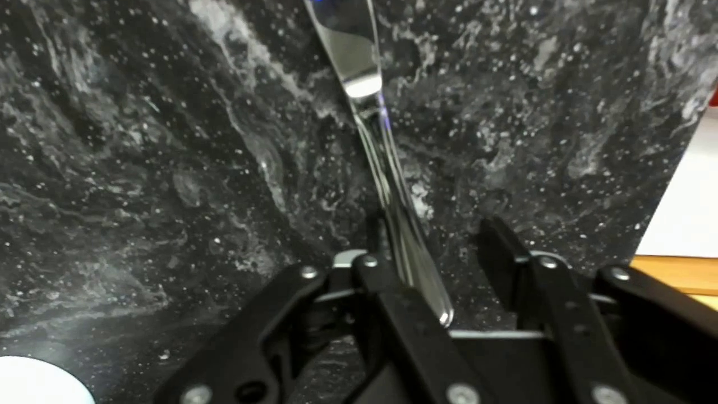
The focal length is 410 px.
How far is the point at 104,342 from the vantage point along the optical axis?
0.20 meters

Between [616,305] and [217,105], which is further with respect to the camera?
[217,105]

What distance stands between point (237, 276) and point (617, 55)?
0.552 feet

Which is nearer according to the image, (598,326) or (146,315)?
(598,326)

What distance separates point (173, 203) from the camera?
0.17m

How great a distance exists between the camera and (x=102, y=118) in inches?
5.84

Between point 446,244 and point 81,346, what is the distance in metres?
0.18

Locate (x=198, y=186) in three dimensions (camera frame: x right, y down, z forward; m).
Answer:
(-0.064, -0.007, 0.161)

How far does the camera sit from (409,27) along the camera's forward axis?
0.13 m

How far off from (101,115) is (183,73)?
3.5cm

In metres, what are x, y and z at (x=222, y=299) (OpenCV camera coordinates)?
(-0.064, 0.044, 0.188)

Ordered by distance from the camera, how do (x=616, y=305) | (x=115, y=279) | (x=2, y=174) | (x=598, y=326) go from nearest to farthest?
(x=598, y=326) → (x=616, y=305) → (x=2, y=174) → (x=115, y=279)

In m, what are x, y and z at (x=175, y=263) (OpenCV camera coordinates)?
(-0.081, 0.026, 0.178)

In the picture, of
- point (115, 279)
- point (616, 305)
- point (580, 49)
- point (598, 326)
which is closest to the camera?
point (598, 326)

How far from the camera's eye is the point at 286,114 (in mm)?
148

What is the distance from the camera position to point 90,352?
204mm

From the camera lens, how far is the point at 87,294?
18.7 cm

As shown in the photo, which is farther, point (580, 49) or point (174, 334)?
point (174, 334)

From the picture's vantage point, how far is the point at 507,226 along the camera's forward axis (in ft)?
0.51

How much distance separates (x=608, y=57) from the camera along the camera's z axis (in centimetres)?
13.8

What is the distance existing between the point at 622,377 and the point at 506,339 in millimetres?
26

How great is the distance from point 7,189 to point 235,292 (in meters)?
0.10

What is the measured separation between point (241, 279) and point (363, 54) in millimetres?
109
